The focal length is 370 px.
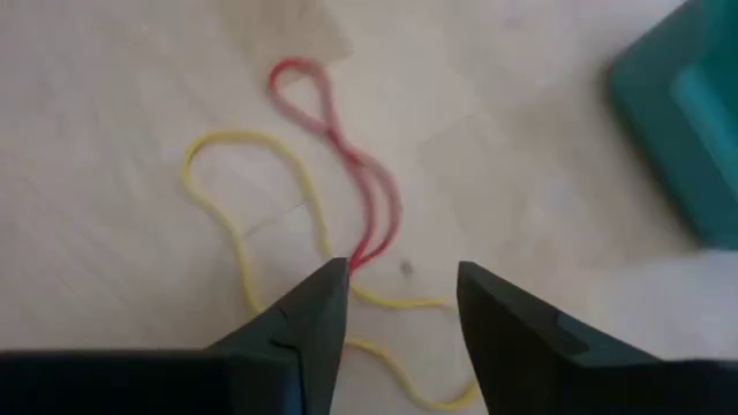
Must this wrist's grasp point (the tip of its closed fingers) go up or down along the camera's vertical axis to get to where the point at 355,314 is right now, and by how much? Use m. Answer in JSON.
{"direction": "down", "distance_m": 0.023}

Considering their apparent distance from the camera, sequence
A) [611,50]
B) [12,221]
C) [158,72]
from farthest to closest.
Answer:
[611,50]
[158,72]
[12,221]

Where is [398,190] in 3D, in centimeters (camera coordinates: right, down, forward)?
(1.1, -0.8, 16.4)

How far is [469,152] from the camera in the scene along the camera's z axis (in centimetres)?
18.0

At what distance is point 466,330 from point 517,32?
18.0cm

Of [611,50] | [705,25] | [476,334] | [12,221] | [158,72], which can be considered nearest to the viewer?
[476,334]

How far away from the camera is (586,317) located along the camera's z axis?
182 mm

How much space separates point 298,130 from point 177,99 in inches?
1.83

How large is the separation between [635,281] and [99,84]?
0.261m

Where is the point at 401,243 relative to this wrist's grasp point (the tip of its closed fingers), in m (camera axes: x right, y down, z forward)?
(0.002, -0.004, 0.050)

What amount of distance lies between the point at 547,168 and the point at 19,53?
22.4cm

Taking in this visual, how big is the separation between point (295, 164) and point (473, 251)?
8.7 centimetres

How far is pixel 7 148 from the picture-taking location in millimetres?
121

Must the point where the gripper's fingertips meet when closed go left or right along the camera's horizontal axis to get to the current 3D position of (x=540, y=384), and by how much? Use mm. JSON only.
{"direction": "right", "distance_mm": 19}

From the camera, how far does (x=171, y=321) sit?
0.126 meters

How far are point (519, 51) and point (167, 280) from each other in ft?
0.668

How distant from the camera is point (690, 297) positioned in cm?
20.8

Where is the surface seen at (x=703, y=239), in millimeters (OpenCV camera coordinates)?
(194, 18, 217)

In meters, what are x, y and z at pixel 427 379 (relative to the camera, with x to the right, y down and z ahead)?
(0.022, 0.069, 0.150)

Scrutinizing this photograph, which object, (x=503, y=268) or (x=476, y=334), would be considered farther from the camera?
(x=503, y=268)

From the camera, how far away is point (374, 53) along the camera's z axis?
0.174m

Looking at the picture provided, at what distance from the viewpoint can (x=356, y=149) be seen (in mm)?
161

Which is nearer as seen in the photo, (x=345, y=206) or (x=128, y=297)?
(x=128, y=297)

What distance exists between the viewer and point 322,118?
0.522 feet

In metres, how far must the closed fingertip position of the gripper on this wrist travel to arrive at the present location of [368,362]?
0.055

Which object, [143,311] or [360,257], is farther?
[360,257]

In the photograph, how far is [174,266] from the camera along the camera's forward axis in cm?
13.0
